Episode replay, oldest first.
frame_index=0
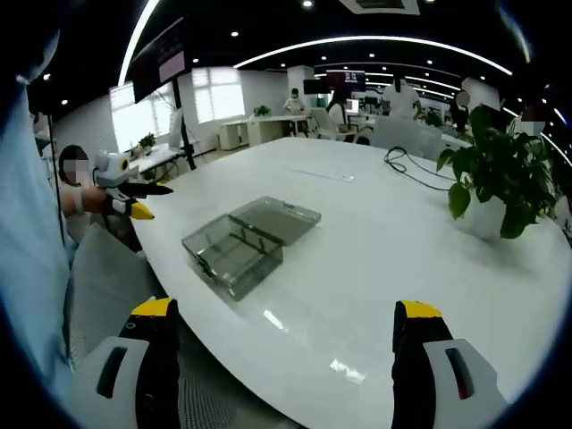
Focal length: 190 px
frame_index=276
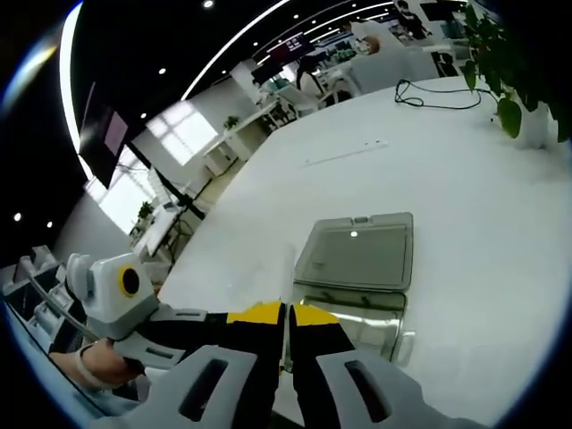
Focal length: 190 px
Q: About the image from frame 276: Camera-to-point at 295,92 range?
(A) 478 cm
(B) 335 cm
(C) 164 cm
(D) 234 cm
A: C
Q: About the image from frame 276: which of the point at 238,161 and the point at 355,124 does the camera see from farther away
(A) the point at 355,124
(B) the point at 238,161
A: B
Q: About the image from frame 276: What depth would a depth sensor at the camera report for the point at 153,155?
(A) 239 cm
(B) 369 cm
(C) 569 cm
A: B
